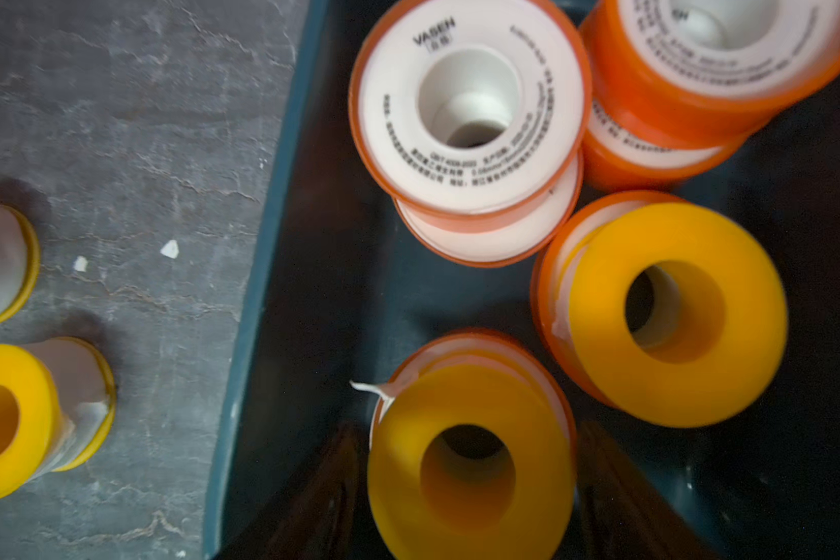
Measure the width of the yellow roll at (685, 374) from the image. In inches, please.
Answer: 2.3
how far apart the yellow roll at (685, 374) and the orange sealing-tape roll at (719, 33)
In inches, please.
Answer: 3.9
